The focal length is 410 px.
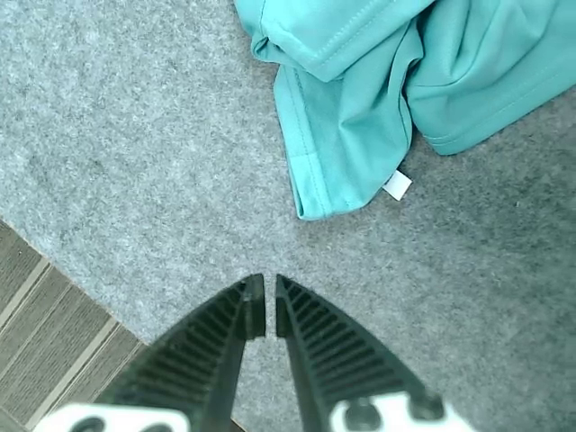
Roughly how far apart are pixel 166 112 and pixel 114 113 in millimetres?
36

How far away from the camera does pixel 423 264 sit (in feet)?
0.825

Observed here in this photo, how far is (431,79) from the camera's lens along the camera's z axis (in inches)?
8.05

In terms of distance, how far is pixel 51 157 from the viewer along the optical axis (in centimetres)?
27.5

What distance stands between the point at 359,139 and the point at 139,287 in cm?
17.6

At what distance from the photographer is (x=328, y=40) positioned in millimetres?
203

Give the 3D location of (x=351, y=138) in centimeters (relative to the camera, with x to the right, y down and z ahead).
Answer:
(3.7, -4.5, 23.2)

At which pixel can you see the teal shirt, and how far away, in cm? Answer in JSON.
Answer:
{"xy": [360, 80], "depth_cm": 21.5}

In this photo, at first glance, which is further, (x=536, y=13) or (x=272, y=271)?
(x=272, y=271)

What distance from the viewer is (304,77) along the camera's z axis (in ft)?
0.783

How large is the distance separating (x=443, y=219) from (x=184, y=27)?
0.652ft

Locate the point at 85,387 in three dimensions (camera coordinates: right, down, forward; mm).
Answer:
(-543, 459, 1099)

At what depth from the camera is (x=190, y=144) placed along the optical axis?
26.3cm

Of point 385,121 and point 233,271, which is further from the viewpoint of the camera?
point 233,271

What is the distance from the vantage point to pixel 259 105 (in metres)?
0.254

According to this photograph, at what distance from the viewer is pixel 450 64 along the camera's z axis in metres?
0.196

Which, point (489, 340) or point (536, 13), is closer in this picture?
point (536, 13)
